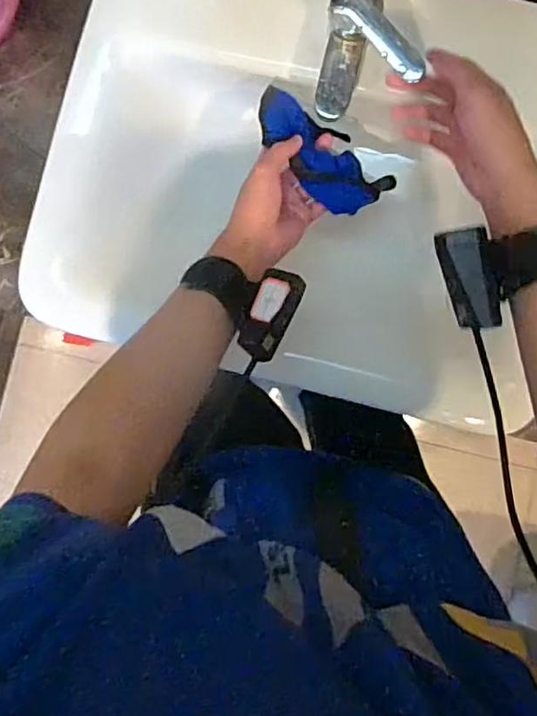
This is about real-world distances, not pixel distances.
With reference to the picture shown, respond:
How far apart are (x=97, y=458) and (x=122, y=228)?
0.306 metres

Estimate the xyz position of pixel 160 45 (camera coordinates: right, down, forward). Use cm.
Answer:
(-11.4, -32.5, 57.6)

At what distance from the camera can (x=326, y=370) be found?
27.80 inches

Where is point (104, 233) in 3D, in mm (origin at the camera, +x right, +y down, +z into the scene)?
(-172, -136, 632)

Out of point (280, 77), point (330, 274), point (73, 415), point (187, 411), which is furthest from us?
point (330, 274)

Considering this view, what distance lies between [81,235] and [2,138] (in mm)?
195

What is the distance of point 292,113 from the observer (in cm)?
54.8

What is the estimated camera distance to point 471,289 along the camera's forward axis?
399 millimetres

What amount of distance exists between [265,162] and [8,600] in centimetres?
36.9

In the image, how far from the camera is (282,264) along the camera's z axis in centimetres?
69.6

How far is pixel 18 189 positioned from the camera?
2.310 feet

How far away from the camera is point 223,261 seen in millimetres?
489

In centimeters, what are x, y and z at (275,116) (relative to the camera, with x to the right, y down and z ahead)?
(0.6, -23.6, 54.7)

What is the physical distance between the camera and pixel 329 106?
0.507m

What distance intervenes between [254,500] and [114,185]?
34.4 centimetres

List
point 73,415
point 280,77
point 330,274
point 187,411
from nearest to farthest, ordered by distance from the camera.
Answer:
point 73,415 < point 187,411 < point 280,77 < point 330,274

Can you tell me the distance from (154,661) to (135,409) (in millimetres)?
164

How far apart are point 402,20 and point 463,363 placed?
1.355ft

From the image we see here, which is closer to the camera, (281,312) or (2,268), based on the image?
(281,312)

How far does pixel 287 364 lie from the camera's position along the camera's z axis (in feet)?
2.291

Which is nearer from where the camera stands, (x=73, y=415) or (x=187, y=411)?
(x=73, y=415)

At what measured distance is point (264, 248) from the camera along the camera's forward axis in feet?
1.639

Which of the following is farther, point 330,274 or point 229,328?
point 330,274
